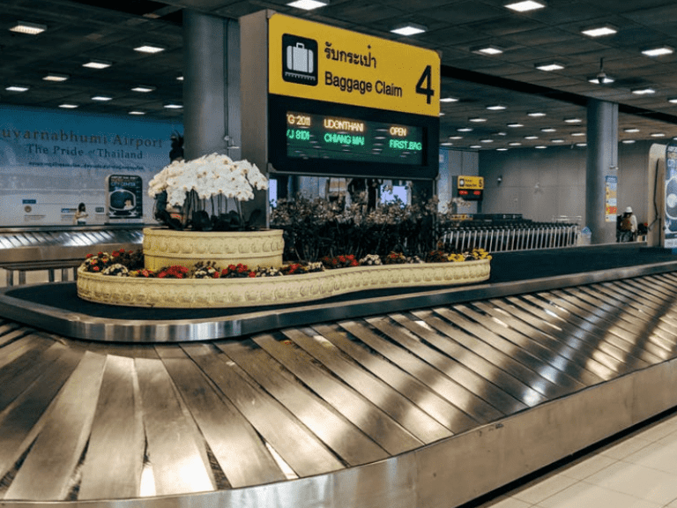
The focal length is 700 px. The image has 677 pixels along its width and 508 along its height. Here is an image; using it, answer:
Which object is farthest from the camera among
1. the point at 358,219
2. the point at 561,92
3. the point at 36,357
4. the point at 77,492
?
the point at 561,92

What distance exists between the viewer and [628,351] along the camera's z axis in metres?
5.64

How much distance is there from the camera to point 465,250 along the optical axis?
22.1 ft

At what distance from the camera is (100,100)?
67.2ft

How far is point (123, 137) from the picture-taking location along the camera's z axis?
24.0 metres

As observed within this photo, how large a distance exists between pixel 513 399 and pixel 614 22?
9135 millimetres

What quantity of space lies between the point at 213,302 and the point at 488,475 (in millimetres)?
1980

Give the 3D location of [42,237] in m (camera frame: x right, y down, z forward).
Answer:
(-6.18, -0.34, 14.83)

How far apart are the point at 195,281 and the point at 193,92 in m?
7.20

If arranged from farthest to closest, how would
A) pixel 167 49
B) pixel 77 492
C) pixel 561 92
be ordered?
pixel 561 92 > pixel 167 49 > pixel 77 492

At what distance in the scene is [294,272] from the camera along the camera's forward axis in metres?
4.88

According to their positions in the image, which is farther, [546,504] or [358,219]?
[358,219]

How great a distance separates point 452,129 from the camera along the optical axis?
27.4 meters

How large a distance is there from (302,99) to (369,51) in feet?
2.97

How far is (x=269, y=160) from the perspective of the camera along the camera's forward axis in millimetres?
5450

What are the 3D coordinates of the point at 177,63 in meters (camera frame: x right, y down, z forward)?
(-3.42, -4.06, 14.98)

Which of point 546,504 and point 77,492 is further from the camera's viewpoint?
point 546,504

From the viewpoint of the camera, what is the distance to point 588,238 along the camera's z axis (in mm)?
19265

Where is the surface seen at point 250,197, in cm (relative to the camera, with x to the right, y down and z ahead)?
(-64, -42, 515)

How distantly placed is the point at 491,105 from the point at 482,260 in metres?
15.6

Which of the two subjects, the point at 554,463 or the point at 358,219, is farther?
the point at 358,219

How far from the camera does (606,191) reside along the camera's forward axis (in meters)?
20.5

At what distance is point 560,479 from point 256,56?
375 centimetres
